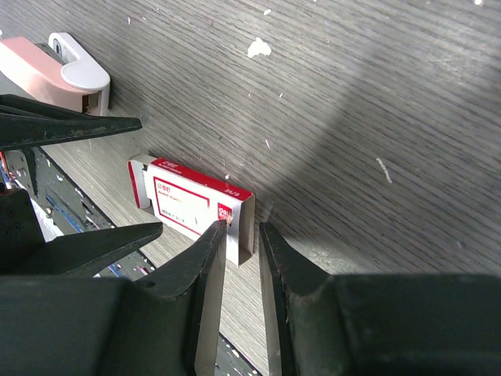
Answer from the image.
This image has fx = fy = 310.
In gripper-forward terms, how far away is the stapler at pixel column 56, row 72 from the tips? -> ~8.0cm
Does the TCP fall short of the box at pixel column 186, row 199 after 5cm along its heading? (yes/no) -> no
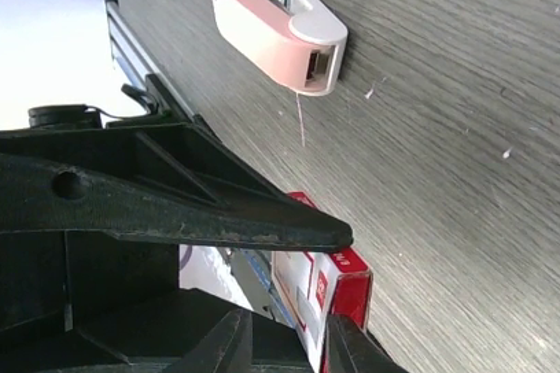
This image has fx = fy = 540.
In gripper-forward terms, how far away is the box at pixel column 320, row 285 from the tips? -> ~1.5cm
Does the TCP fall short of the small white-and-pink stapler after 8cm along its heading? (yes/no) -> yes
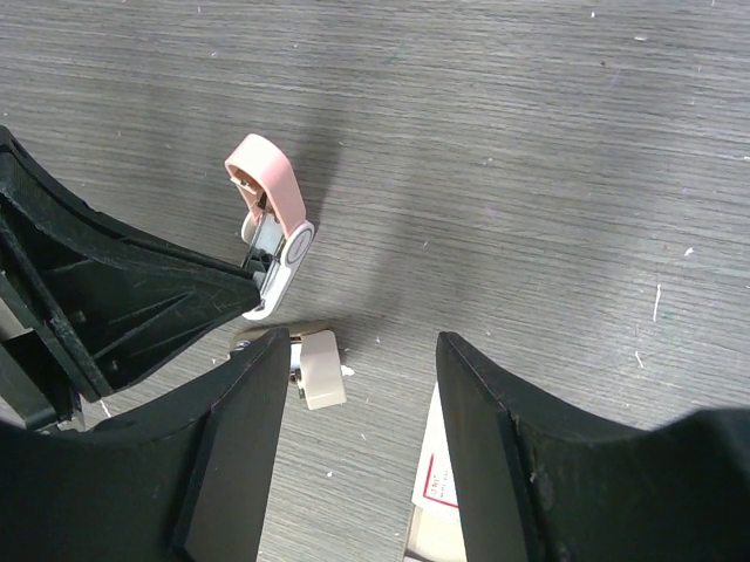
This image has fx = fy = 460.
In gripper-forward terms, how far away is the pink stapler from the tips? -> ~8.5cm
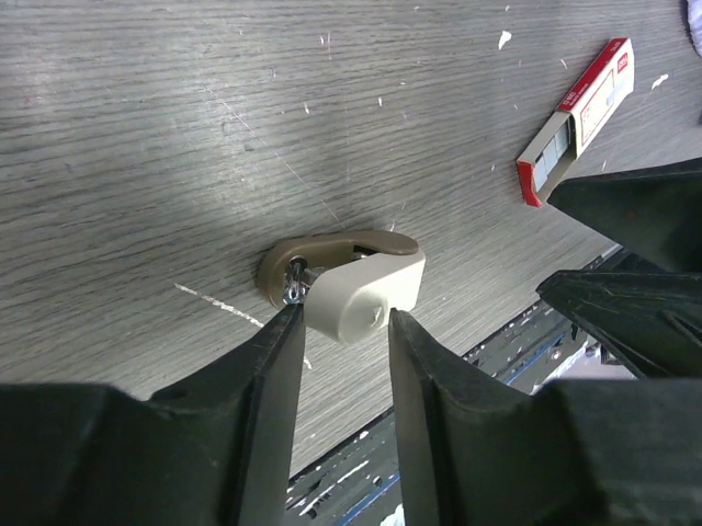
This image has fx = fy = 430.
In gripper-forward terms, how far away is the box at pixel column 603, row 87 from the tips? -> ~16.8cm
